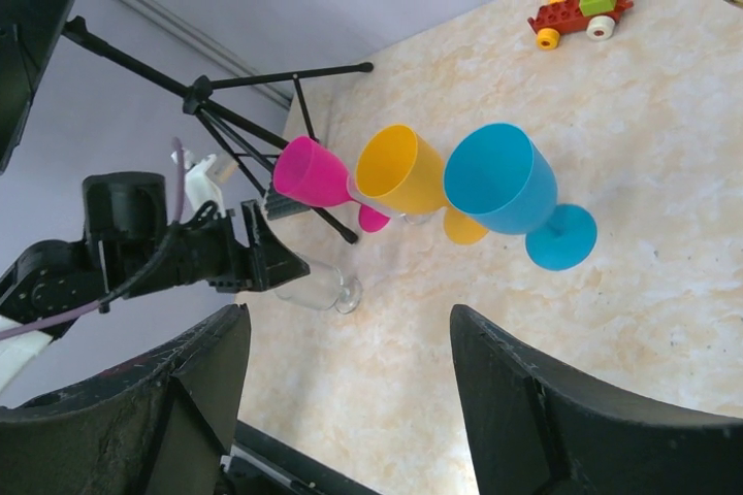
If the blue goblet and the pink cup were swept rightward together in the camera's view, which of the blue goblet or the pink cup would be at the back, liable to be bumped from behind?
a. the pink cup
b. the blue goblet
a.
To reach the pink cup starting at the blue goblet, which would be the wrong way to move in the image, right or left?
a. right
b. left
a.
